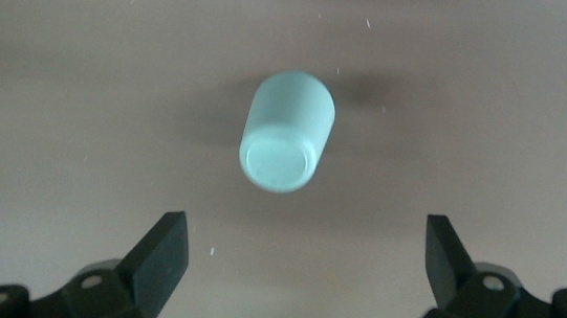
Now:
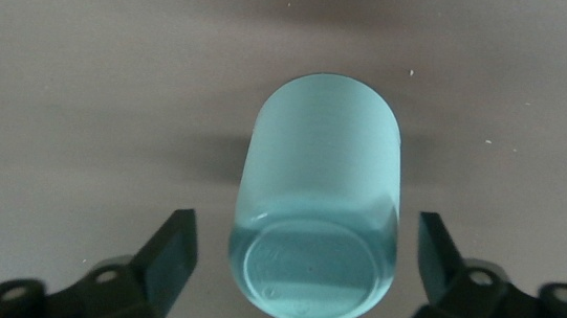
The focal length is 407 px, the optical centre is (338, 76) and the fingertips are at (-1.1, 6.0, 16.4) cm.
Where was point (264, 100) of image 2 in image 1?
[258, 88]
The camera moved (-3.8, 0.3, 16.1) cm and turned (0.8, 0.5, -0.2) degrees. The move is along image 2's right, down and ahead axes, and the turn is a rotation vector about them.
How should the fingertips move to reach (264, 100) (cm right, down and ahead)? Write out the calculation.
In image 1: (258, 88)
Lens distortion: small
Without the rotation = (258, 88) rotated by (-0.8, -0.5, 0.2) degrees = (254, 93)
Disparity in x = 254 - 264 = -10 px
Pixels from centre = 254 - 338 = -84 px
Depth = (focal length * move right - pixels from centre * move ahead) / disparity = (407 * (-3.8) - (-84) * 16.1) / (-10) = (-1546.6 - (-1352.4)) / (-10) = -194.2 / (-10) = 19.4 cm
Right of the camera = (x - centre x) * depth / focal length = (264 - 338) * 19.4 / 407 = -3.5 cm
Down from the camera = (y - centre y) * depth / focal length = (100 - 76) * 19.4 / 407 = 1.1 cm
Offset = (right, down, depth) - fingertips = (-3.5, 1.1, 19.4) - (-1.1, 6.0, 16.4) = (-2.4, -4.9, 3.0) cm
Is that point where the fingertips would close? no
